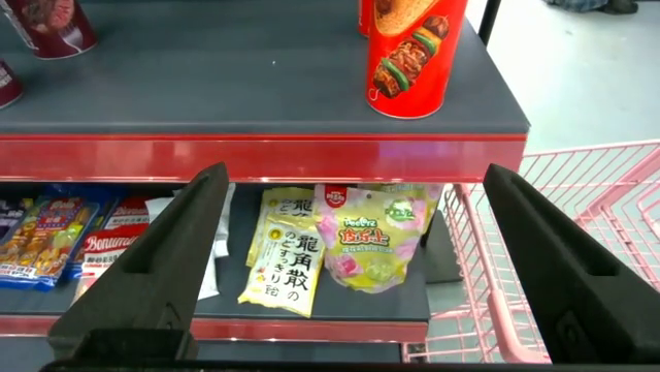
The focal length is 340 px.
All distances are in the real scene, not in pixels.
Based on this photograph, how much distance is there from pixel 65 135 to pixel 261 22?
247 mm

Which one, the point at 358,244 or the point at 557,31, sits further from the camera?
the point at 557,31

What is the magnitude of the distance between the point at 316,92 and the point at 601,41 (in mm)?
2876

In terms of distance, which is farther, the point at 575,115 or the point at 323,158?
the point at 575,115

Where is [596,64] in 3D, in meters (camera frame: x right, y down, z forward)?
(1.682, -0.776, 2.136)

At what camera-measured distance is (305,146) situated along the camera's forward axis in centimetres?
26.5

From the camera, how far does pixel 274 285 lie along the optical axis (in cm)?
59.6

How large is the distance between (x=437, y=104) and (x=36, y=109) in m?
0.342

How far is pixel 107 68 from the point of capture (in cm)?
34.4

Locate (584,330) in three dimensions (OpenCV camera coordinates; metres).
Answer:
(0.056, 0.031, 0.075)

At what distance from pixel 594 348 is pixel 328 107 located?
0.768 ft

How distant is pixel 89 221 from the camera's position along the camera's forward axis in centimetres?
69.5

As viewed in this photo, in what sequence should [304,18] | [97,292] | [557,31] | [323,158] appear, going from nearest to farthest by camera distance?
[97,292] < [323,158] < [304,18] < [557,31]

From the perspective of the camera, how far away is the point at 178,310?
8.4 centimetres

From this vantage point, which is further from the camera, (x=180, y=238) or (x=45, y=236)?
(x=45, y=236)

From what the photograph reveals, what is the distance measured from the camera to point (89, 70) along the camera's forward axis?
0.343 meters

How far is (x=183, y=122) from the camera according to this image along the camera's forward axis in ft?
0.890

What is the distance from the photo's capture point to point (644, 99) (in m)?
1.917

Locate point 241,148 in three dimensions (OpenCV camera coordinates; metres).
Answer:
(-0.069, -0.031, 0.267)

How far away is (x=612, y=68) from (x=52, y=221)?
283.5 cm

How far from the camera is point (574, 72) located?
6.875ft

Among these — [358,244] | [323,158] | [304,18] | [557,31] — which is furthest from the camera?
[557,31]

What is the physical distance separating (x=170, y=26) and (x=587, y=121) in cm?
210.8
